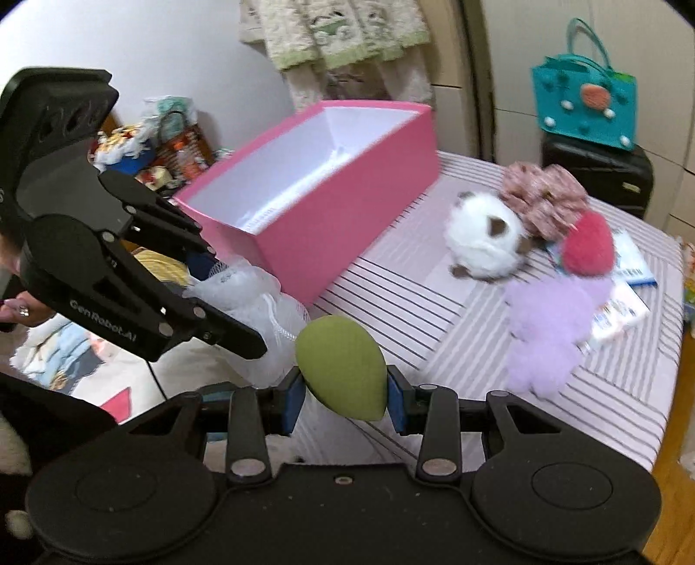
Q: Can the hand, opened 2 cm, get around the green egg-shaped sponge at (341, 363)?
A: No
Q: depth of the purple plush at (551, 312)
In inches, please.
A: I'd estimate 8.0 in.
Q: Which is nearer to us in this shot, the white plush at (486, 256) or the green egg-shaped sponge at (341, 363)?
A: The green egg-shaped sponge, by the look of it.
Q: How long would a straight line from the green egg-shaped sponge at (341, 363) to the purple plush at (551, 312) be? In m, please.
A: Around 0.170 m.
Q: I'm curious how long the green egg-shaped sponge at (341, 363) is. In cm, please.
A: About 5.1 cm, I think.
